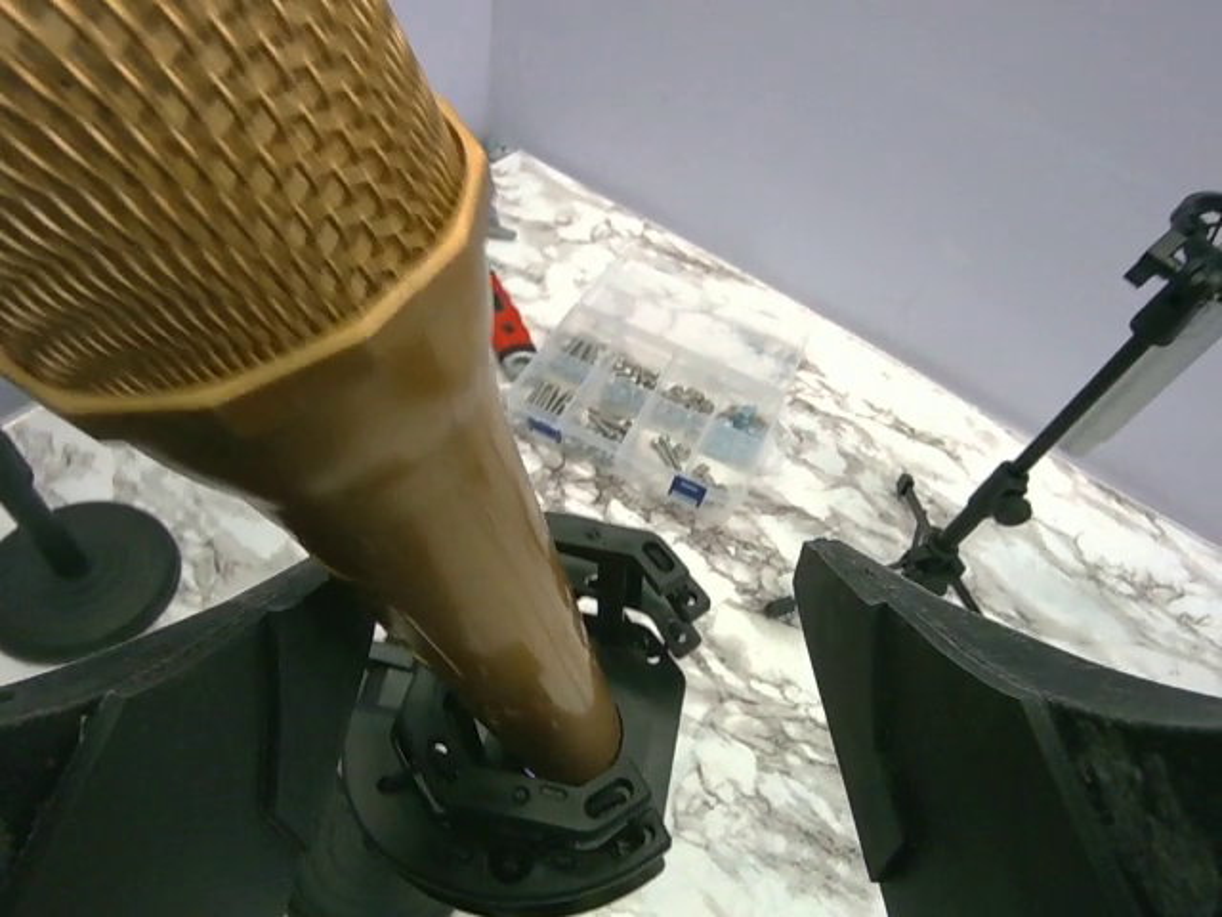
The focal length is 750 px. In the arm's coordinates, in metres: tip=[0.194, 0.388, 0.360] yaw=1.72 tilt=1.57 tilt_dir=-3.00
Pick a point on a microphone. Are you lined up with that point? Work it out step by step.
Microphone: pixel (214, 300)
Spot straight below the gripper: (502, 899)
Offset right in the picture ≈ -0.041 m
Offset up in the picture ≈ -0.032 m, ignoring height (the point only appears above the landing spot because of the viewpoint)
Picture right, in the arm's axes = (cos(yaw), sin(yaw)) = (cos(1.72), sin(1.72)) = (-0.149, 0.989)
Picture up, in the arm's axes = (-sin(yaw), cos(yaw)) = (-0.989, -0.149)
Move = offset right · picture right + offset up · picture up = -0.041 · (-0.149, 0.989) + (-0.032) · (-0.989, -0.149) = (0.038, -0.036) m
New position = tip + move = (0.194, 0.388) + (0.038, -0.036) = (0.232, 0.352) m
Length of the move = √(0.038² + (-0.036)²) = 0.052 m
Lined up (within 0.02 m)? 0.052 ≥ 0.02, so no
